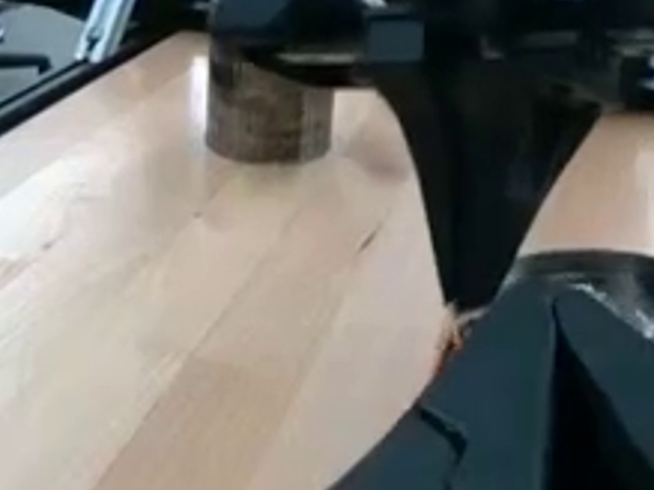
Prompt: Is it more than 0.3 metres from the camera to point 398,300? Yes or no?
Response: yes

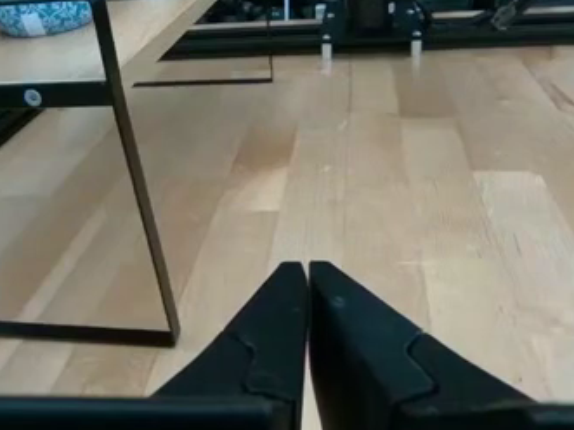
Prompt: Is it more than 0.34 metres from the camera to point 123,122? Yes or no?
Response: no

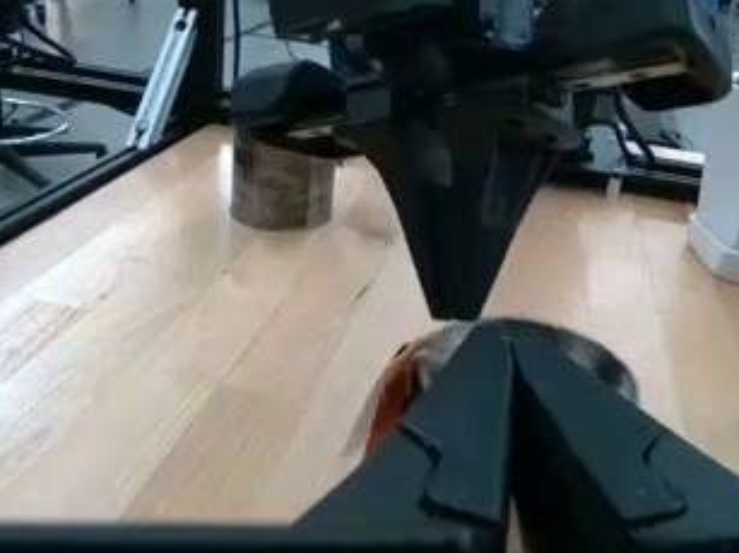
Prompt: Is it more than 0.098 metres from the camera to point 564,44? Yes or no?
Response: yes

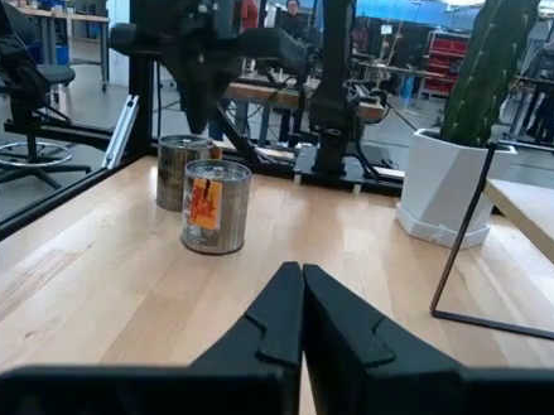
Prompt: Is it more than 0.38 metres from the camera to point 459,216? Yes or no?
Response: yes

